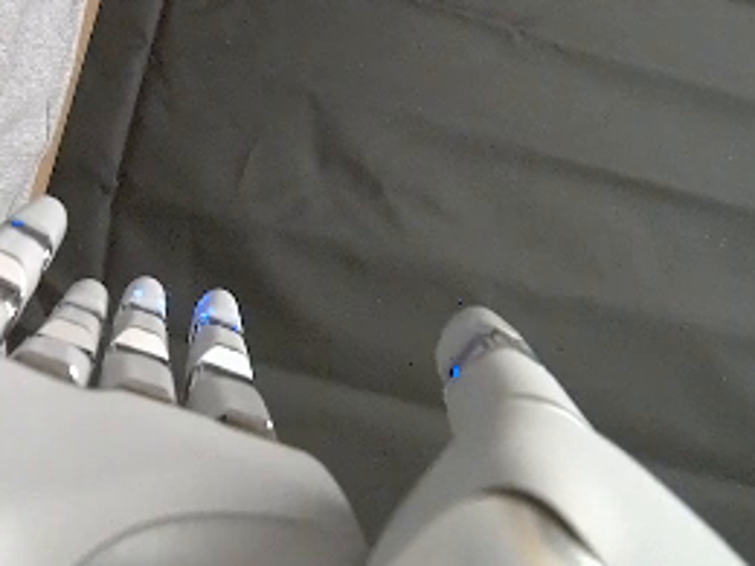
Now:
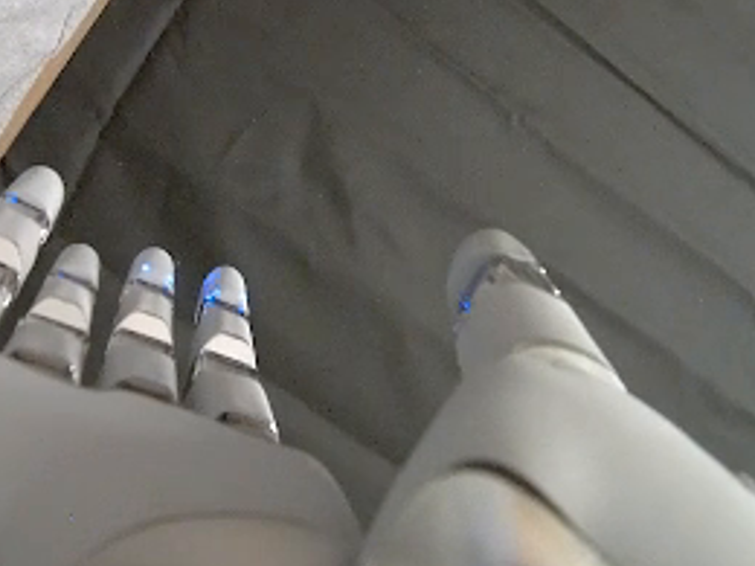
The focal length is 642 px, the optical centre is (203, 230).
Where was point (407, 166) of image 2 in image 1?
[424, 122]
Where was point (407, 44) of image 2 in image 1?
[385, 2]
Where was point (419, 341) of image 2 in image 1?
[493, 292]
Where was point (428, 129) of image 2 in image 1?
[433, 77]
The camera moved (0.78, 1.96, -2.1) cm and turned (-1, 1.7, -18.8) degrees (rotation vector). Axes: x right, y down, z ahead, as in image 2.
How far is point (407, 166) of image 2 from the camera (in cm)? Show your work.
Same point in image 1: (424, 122)
Lens distortion: small, but non-square pixels can throw off triangulation
Depth by eye ≈ 53.4 cm
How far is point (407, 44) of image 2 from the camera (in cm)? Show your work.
Same point in image 1: (385, 2)
Lens distortion: small, but non-square pixels can throw off triangulation
Depth by eye ≈ 53.8 cm
